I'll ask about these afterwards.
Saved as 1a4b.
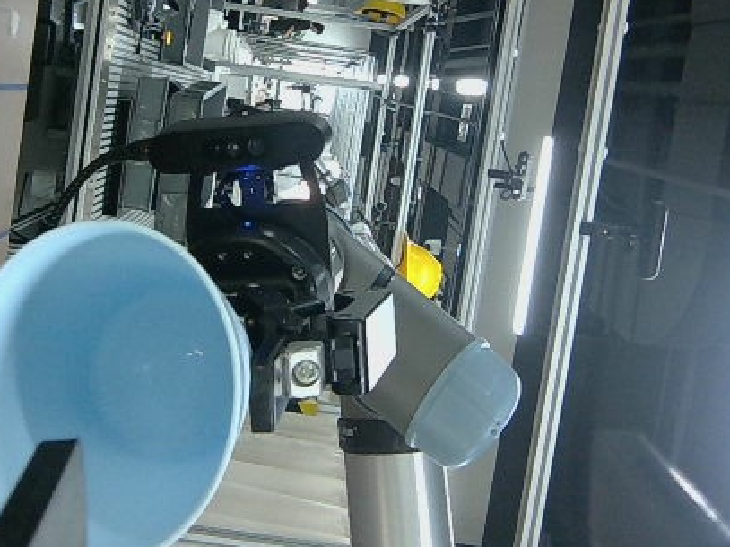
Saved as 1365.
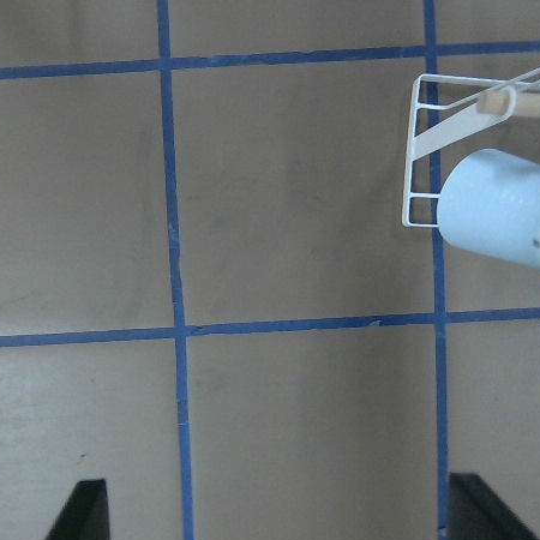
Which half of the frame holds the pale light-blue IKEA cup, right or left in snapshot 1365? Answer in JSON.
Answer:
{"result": "right"}
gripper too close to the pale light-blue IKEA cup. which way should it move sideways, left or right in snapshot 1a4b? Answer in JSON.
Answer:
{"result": "right"}
